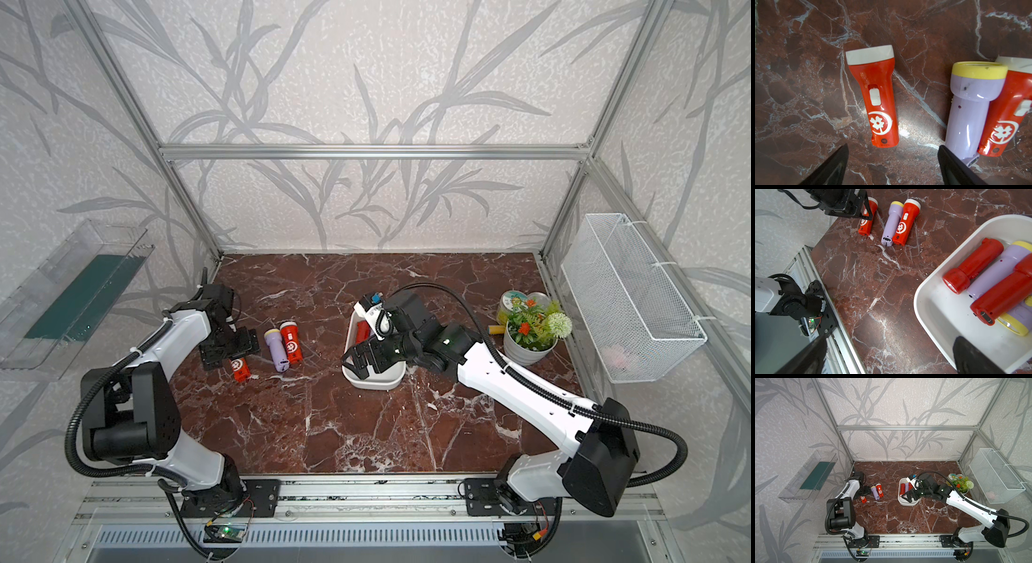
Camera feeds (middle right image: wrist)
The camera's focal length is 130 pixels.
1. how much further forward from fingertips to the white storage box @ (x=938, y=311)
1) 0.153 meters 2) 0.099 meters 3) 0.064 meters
1)
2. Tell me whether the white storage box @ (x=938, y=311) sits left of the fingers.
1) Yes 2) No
2)
